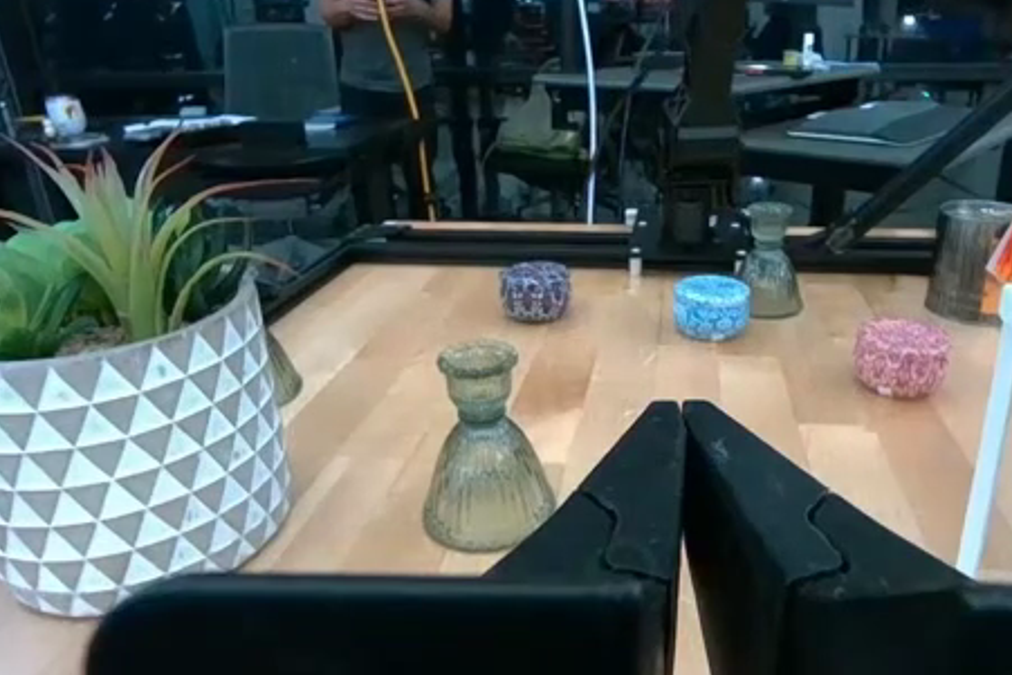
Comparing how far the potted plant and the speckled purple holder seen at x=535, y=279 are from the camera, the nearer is the potted plant.
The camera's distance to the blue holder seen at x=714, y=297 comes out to 23.2 in.
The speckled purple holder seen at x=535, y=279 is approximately 2.3 in in width.
